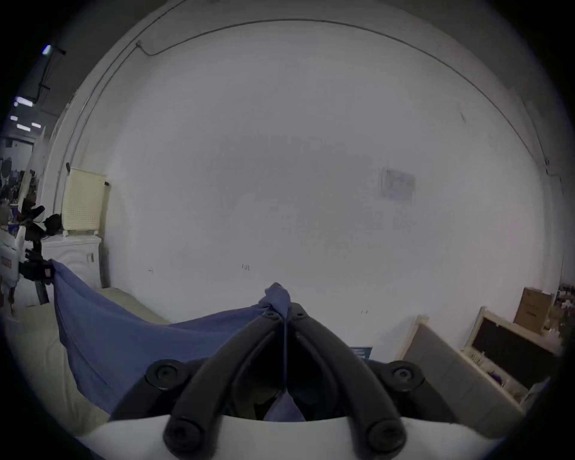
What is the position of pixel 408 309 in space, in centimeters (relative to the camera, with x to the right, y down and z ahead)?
(64.3, 42.4, 69.5)

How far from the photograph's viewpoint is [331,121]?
2.445 feet

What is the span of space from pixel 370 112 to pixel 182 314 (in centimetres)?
156.8

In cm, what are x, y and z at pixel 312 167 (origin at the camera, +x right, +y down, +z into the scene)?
(11.5, -29.2, 75.5)

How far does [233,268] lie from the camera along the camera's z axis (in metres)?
0.779

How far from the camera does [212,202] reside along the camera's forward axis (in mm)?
798

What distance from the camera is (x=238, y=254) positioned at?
0.779m

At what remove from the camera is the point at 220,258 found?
2.579 ft

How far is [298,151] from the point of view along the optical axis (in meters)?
0.762

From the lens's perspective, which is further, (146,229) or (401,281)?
(146,229)

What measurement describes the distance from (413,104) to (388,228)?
84.2 cm

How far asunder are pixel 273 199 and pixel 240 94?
719 mm

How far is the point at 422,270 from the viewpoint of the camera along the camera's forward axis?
0.695 m

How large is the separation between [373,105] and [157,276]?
162.9 centimetres

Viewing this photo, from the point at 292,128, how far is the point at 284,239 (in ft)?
1.826

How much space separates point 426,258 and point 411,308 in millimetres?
279

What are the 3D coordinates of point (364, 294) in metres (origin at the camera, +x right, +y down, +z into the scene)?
(0.370, 0.309, 0.725)

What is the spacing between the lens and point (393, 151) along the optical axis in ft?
2.334

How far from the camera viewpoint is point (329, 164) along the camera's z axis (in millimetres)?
746

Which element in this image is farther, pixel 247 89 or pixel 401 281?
pixel 247 89

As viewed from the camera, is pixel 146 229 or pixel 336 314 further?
pixel 146 229
